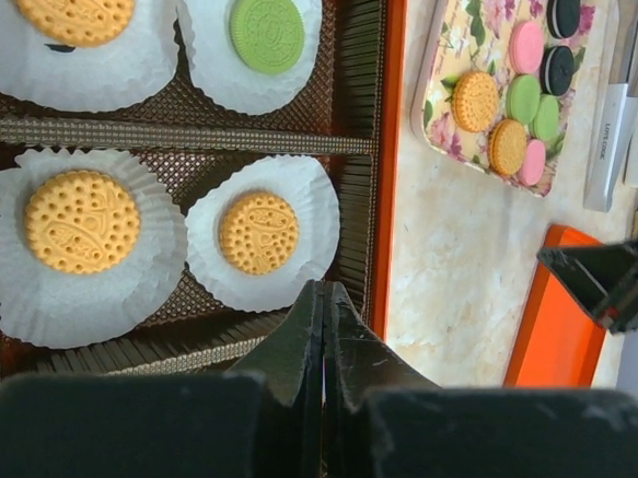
- How far from the camera would you say pixel (x=498, y=174) is?
1: 42 cm 2: 28 cm 3: 63 cm 4: 93 cm
- 1: 42 cm
- So how far away from us is pixel (x=18, y=344) in this picture?
1: 45 cm 2: 21 cm 3: 5 cm 4: 10 cm
- 2: 21 cm
- depth check: pixel (x=465, y=103) beyond pixel (x=267, y=372)?
1: Yes 2: No
- 1: Yes
- Estimate depth: pixel (x=429, y=196).
1: 57 cm 2: 38 cm 3: 86 cm 4: 130 cm
- 2: 38 cm
- Need depth of pixel (x=473, y=307) from the camera.
1: 44 cm 2: 83 cm 3: 158 cm 4: 23 cm
- 1: 44 cm
- Could you estimate how far pixel (x=225, y=315) is from the camera?
1: 50 cm 2: 27 cm 3: 14 cm
- 2: 27 cm
- Roughly how far is pixel (x=225, y=315) from pixel (x=18, y=344) in the actual scene?
1: 2 cm 2: 5 cm 3: 10 cm
- 3: 10 cm
